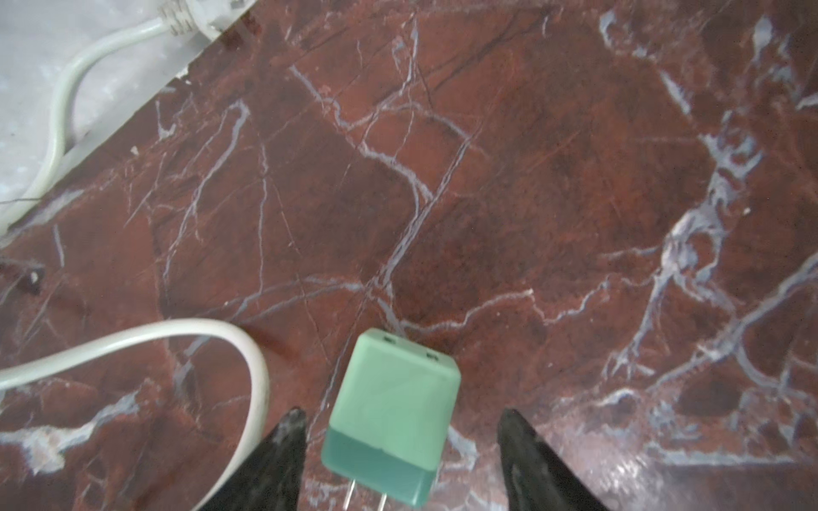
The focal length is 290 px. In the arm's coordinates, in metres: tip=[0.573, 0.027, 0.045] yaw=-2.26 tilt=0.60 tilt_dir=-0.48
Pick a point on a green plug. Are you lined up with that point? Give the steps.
Green plug: pixel (390, 417)
Spot straight below the gripper: (397, 414)
Offset right in the picture ~ -0.003 m
Offset up in the picture ~ -0.001 m
Picture right, in the arm's axes = (cos(yaw), sin(yaw)) = (cos(-2.26), sin(-2.26)) = (-0.636, -0.772)
Picture up, in the arm's axes = (-sin(yaw), cos(yaw)) = (0.772, -0.636)
Move = offset right * picture right + offset up * picture up = -0.003 * (-0.636, -0.772) + (-0.001) * (0.772, -0.636) = (0.001, 0.003) m
New position = tip + move = (0.573, 0.027) + (0.001, 0.003) = (0.574, 0.030) m
Distance to move = sqrt(0.001**2 + 0.003**2) = 0.003 m
Lined up (within 0.02 m)? 0.003 < 0.02, so yes
